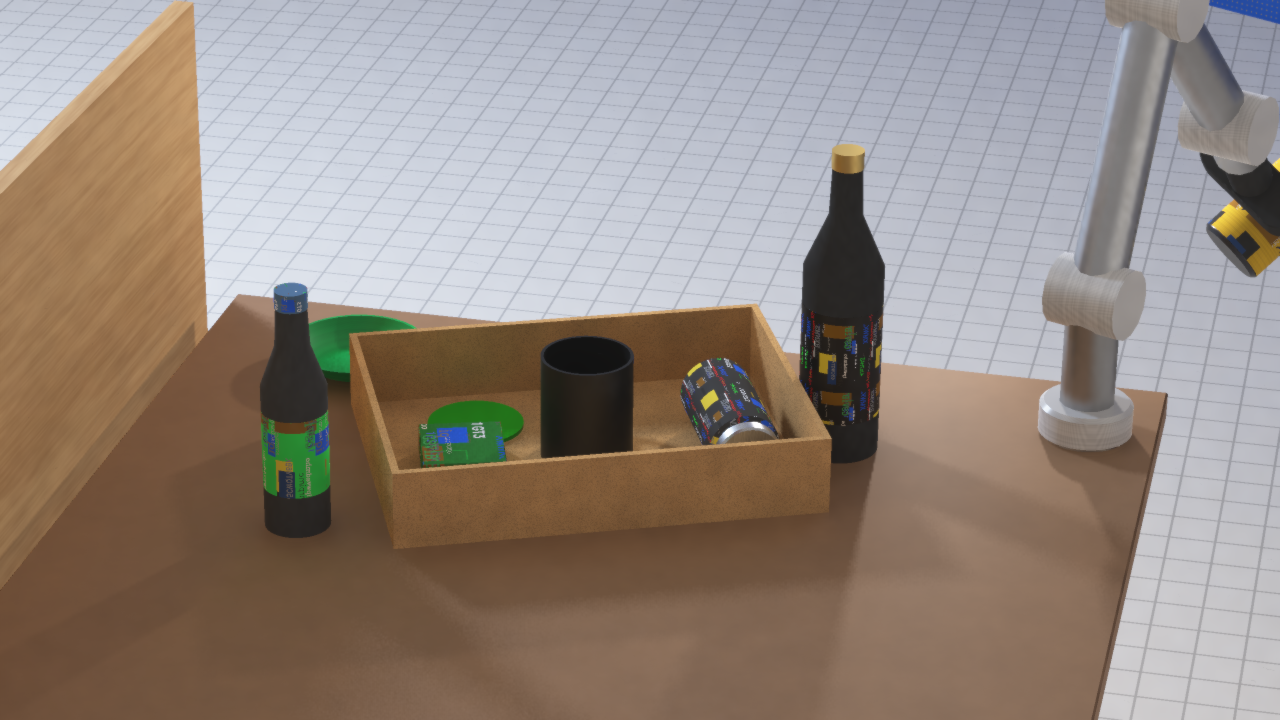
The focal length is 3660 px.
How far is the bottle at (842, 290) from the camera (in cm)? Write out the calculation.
True size ~ 30.8 cm
Endpoints: (836, 463), (848, 144)
Size in pixels = sqrt((848 - 836)**2 + (463 - 144)**2) = 319 px
Depth = focal length * true size / size in pixels = 3660 * 30.8 / 319 = 353.4 cm
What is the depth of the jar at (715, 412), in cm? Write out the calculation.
True size ~ 6.7 cm
Endpoints: (692, 424), (756, 392)
Size in pixels = sqrt((756 - 692)**2 + (424 - 392)**2) = 72 px
Depth = focal length * true size / size in pixels = 3660 * 6.7 / 72 = 340.6 cm
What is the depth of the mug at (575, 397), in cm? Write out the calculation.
True size ~ 8.5 cm
Endpoints: (540, 397), (632, 397)
Size in pixels = 632 - 540 = 92 px
Depth = focal length * true size / size in pixels = 3660 * 8.5 / 92 = 338.2 cm
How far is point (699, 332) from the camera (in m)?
3.570
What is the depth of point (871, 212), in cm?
558.4
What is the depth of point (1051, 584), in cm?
322.4
